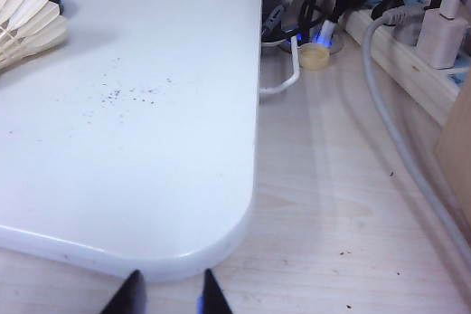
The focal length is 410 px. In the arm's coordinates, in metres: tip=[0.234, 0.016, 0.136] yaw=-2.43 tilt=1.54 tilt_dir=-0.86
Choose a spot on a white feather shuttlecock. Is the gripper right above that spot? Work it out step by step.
White feather shuttlecock: pixel (21, 24)
Going straight down, the gripper lands: below the picture
Offset right in the picture: about -0.133 m
Offset up in the picture: about 0.222 m
Picture right, in the arm's axes = (cos(yaw), sin(yaw)) = (cos(-2.43), sin(-2.43)) = (-0.757, -0.653)
Picture up, in the arm's axes = (-sin(yaw), cos(yaw)) = (0.653, -0.757)
Move = offset right * picture right + offset up * picture up = -0.133 * (-0.757, -0.653) + 0.222 * (0.653, -0.757) = (0.246, -0.081) m
New position = tip + move = (0.234, 0.016) + (0.246, -0.081) = (0.480, -0.065) m
Length of the move = sqrt(0.246^2 + (-0.081)^2) = 0.259 m
Lined up (within 0.02 m)? 0.259 >= 0.02, so no
